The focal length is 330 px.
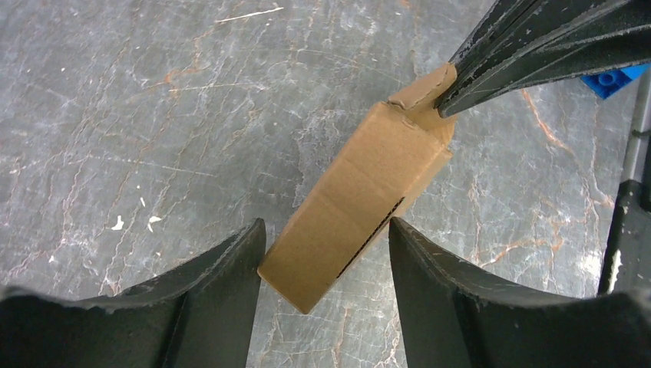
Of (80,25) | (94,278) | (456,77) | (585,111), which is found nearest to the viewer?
(456,77)

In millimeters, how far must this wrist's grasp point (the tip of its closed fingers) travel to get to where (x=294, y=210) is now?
115

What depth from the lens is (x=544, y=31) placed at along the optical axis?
9.2 cm

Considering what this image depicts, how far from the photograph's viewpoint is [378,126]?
10.9 cm

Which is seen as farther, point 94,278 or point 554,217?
point 554,217

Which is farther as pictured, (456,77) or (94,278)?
(94,278)

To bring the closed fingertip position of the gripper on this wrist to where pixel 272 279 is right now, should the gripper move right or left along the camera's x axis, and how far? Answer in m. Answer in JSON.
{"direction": "left", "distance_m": 0.021}

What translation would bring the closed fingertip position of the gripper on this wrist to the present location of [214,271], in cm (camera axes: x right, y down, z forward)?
(-2.9, 0.4, -6.2)

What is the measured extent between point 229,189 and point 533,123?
0.950 feet

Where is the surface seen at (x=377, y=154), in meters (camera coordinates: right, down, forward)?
(0.015, -0.010, 0.110)

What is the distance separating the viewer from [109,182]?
0.253 metres

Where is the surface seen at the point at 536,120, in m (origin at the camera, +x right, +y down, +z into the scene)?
(0.201, -0.063, 0.322)

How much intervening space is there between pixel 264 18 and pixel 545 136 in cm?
29.8

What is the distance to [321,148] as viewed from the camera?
284mm

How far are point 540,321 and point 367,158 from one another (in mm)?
74

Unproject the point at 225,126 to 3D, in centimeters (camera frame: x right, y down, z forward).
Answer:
(-9.0, -5.0, 28.2)

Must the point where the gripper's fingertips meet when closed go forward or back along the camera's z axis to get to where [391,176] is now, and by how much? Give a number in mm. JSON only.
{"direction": "back", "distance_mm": 40}

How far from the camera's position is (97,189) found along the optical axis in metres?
0.250

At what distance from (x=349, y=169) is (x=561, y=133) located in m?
0.303

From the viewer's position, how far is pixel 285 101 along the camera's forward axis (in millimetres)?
297

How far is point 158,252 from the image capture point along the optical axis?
0.238 metres

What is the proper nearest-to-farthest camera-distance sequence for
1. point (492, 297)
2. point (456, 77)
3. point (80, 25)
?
1. point (492, 297)
2. point (456, 77)
3. point (80, 25)

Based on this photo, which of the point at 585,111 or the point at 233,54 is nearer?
the point at 233,54

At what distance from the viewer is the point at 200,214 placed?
25.2 cm

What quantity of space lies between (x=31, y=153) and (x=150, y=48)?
5.11 inches

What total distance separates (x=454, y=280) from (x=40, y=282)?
272mm

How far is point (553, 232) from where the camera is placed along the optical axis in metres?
0.280
